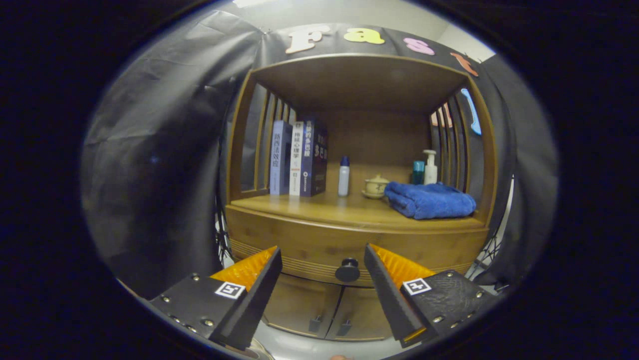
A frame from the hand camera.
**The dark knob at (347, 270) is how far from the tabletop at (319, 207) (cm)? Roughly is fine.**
Just about 16 centimeters.

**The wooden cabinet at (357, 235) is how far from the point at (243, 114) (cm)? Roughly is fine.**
Just about 37 centimeters.

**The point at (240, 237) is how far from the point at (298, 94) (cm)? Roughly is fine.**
Just about 50 centimeters.

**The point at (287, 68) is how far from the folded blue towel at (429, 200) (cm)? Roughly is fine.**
Just about 46 centimeters.

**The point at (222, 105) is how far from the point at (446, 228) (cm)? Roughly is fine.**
Just about 87 centimeters.

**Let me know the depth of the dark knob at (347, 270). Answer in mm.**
It's roughly 203 millimeters from the lens.

